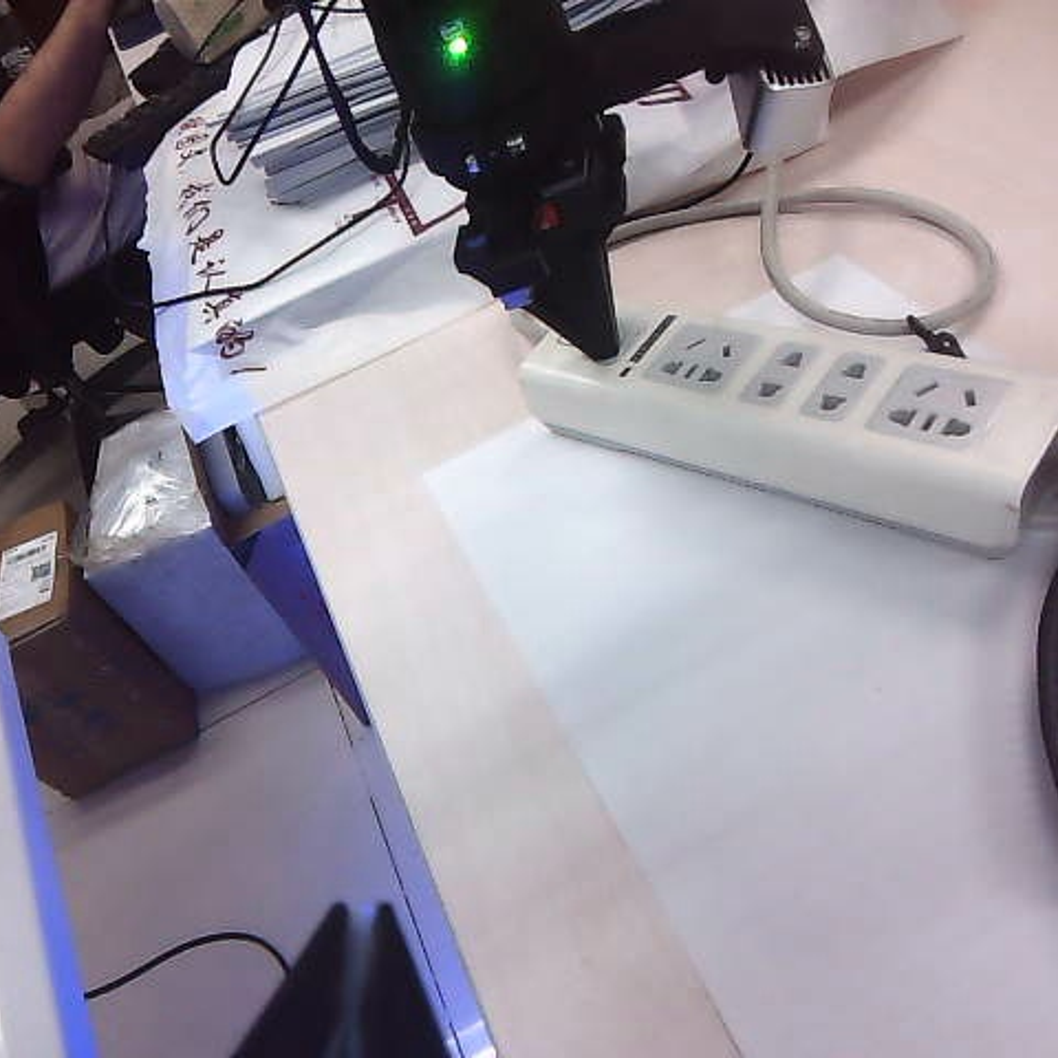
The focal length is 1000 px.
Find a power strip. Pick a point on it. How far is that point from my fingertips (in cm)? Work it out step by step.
Where the fingertips would meet: pixel (360, 916), depth ~ 9.6 cm
Power strip: pixel (869, 428), depth ~ 33.0 cm
Ahead = object depth - fingertip depth = 33.0 - 9.6 = 23.4 cm
Right of the fingertips ~ 14.5 cm
Down from the fingertips ~ -6.9 cm
Total distance = sqrt(ahead**2 + right**2 + down**2) = sqrt(23.4**2 + 14.5**2 + (-6.9)**2) = 28.4 cm
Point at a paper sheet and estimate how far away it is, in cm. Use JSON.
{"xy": [785, 684], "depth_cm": 31.8}
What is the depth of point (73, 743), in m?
1.41
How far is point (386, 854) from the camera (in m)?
1.25
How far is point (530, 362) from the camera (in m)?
0.42
